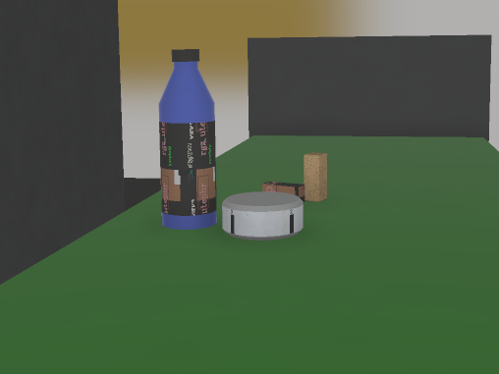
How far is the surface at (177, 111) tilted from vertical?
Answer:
0°.
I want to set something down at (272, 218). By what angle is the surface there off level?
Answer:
90°.
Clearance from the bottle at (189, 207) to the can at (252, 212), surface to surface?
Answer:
1.9 centimetres.
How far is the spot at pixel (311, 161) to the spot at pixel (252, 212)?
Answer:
20.7 centimetres.
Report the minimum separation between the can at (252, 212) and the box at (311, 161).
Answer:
12.0 centimetres.
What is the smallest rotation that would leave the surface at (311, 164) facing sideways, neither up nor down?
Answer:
0°.
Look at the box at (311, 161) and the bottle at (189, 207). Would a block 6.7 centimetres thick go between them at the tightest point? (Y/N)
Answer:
Y.
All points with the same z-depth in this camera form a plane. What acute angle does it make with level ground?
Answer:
80°.
